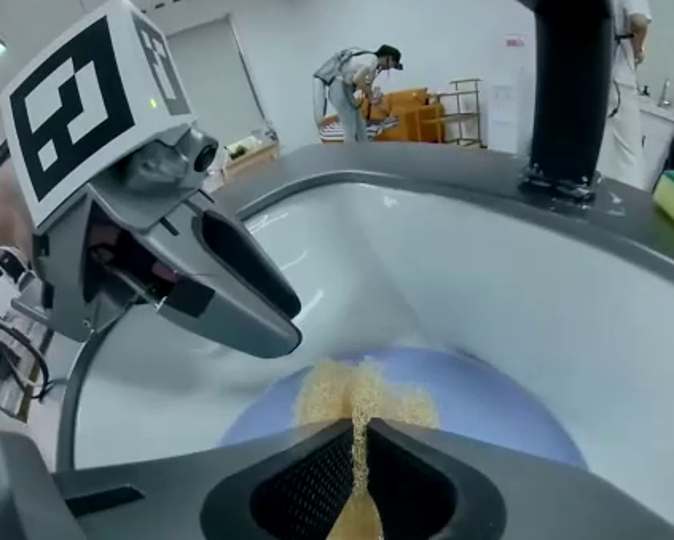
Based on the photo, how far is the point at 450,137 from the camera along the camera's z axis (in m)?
2.204

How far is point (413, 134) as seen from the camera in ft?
7.008

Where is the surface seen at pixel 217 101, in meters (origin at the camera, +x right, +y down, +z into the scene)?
(-1.689, -2.352, 2.935)

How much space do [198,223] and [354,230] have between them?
156 mm

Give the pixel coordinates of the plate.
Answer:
(532, 426)

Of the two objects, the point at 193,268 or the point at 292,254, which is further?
the point at 292,254

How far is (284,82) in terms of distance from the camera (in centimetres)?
303.3

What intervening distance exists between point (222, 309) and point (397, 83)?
3.214 metres

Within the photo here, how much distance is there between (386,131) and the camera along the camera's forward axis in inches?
93.02

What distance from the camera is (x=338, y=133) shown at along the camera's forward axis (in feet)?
9.577

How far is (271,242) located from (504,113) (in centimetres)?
224.3

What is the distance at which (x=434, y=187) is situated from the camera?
17.1cm

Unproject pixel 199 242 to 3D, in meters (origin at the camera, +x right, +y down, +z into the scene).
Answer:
(-0.075, -0.016, 0.127)

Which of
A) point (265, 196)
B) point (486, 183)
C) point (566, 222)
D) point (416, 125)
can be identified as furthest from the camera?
point (416, 125)

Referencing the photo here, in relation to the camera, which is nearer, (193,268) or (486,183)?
(193,268)

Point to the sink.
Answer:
[499,289]

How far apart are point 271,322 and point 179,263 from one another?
59 millimetres

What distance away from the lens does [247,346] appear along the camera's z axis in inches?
5.32

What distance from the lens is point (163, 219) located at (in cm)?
11.2
